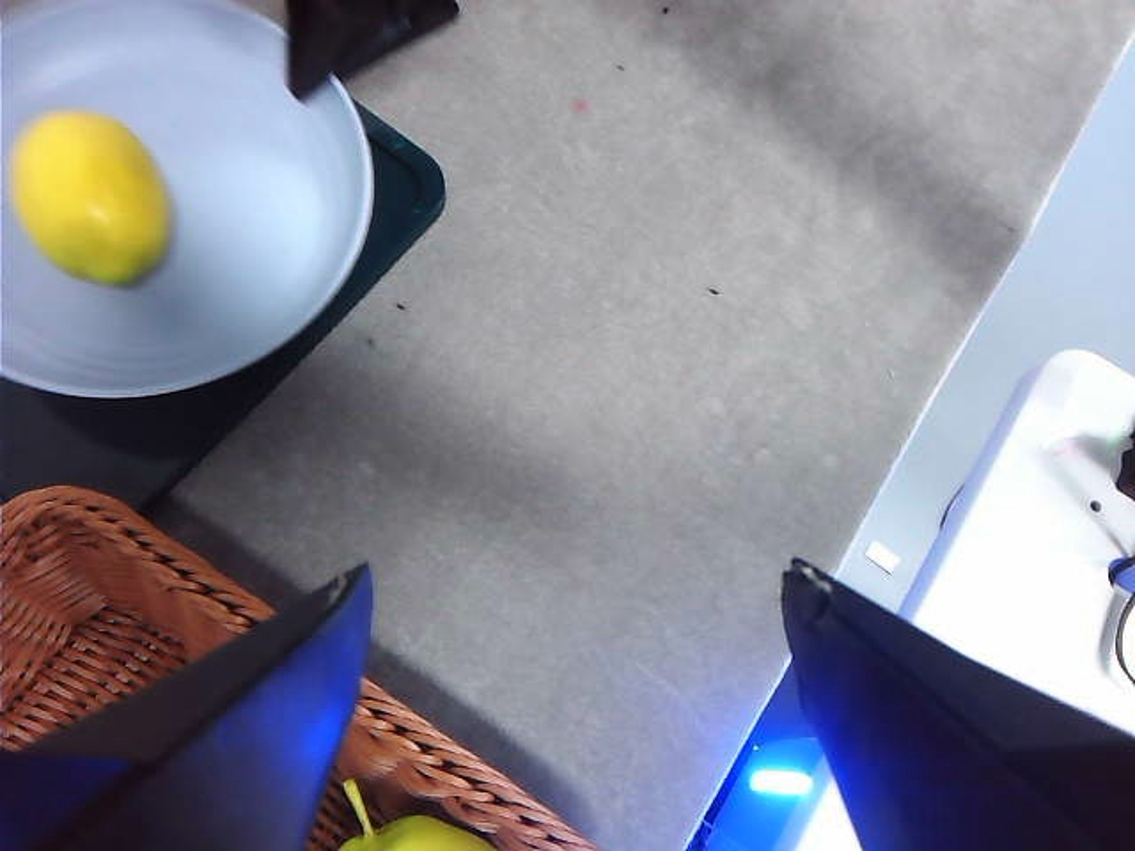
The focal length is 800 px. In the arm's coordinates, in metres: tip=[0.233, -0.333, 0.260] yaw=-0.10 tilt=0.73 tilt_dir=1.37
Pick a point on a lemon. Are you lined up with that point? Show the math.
Lemon: pixel (89, 197)
Where the gripper would land if lowered vertically: (535, 683)
Gap right in the image ≈ -0.192 m
Gap up in the image ≈ 0.192 m
Image right, in the arm's axes = (cos(yaw), sin(yaw)) = (cos(-0.10), sin(-0.10)) = (0.995, -0.100)
Image up, in the arm's axes = (-sin(yaw), cos(yaw)) = (0.100, 0.995)
Move = gap right · image right + gap up · image up = -0.192 · (0.995, -0.100) + 0.192 · (0.100, 0.995) = (-0.172, 0.210) m
Goal = tip + move = (0.233, -0.333) + (-0.172, 0.210) = (0.061, -0.123) m
Length of the move = √((-0.172)² + 0.210²) = 0.271 m
Lined up (within 0.02 m)? 0.271 ≥ 0.02, so no
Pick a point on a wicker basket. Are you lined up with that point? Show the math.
Wicker basket: pixel (107, 605)
Where the gripper would land if lowered vertically: (535, 683)
Gap right in the image ≈ -0.184 m
Gap up in the image ≈ 0.032 m
Image right, in the arm's axes = (cos(yaw), sin(yaw)) = (cos(-0.10), sin(-0.10)) = (0.995, -0.100)
Image up, in the arm's axes = (-sin(yaw), cos(yaw)) = (0.100, 0.995)
Move = gap right · image right + gap up · image up = -0.184 · (0.995, -0.100) + 0.032 · (0.100, 0.995) = (-0.180, 0.050) m
Goal = tip + move = (0.233, -0.333) + (-0.180, 0.050) = (0.053, -0.283) m
Length of the move = √((-0.180)² + 0.050²) = 0.187 m
Lined up (within 0.02 m)? 0.187 ≥ 0.02, so no
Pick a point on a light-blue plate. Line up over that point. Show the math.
Light-blue plate: pixel (268, 213)
Where the gripper would land if lowered vertically: (535, 683)
Gap right in the image ≈ -0.140 m
Gap up in the image ≈ 0.229 m
Image right, in the arm's axes = (cos(yaw), sin(yaw)) = (cos(-0.10), sin(-0.10)) = (0.995, -0.100)
Image up, in the arm's axes = (-sin(yaw), cos(yaw)) = (0.100, 0.995)
Move = gap right · image right + gap up · image up = -0.140 · (0.995, -0.100) + 0.229 · (0.100, 0.995) = (-0.116, 0.242) m
Goal = tip + move = (0.233, -0.333) + (-0.116, 0.242) = (0.117, -0.091) m
Length of the move = √((-0.116)² + 0.242²) = 0.268 m
Lined up already (within 0.02 m)? 0.268 ≥ 0.02, so no
